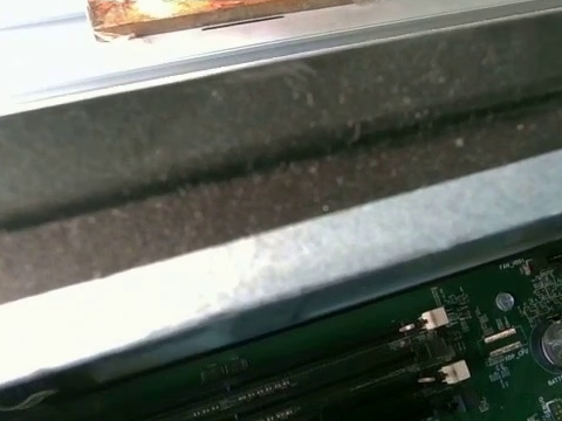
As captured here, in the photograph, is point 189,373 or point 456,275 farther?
point 456,275

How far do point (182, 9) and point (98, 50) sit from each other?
4.6 cm

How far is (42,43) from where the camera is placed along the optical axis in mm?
234

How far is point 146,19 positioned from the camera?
0.237 metres

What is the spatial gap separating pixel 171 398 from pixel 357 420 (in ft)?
0.225

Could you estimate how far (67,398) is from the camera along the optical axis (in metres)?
0.163

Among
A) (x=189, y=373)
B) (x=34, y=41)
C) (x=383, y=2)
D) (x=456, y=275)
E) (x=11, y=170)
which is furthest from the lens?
(x=383, y=2)

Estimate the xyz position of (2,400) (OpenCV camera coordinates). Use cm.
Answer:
(-8.3, 5.7, 14.0)

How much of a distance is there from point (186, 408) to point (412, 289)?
0.100 metres

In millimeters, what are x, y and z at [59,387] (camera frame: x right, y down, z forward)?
(-73, 58, 152)

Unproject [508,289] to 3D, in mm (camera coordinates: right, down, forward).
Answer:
(98, 34, 191)

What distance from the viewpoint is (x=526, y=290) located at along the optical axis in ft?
0.629

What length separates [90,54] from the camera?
9.22 inches

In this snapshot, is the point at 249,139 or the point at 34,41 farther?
the point at 34,41

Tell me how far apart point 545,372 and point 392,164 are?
0.187 metres

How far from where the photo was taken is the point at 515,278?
0.193m

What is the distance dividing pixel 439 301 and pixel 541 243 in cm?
5.6

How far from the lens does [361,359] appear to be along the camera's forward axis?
0.569ft

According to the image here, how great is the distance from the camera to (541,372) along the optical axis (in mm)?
179

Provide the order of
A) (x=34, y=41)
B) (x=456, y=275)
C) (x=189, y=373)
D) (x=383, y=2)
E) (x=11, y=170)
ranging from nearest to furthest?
(x=11, y=170) → (x=189, y=373) → (x=456, y=275) → (x=34, y=41) → (x=383, y=2)

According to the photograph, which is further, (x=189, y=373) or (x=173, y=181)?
(x=189, y=373)

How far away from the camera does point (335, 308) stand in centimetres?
17.6

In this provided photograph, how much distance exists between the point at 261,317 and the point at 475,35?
0.119m
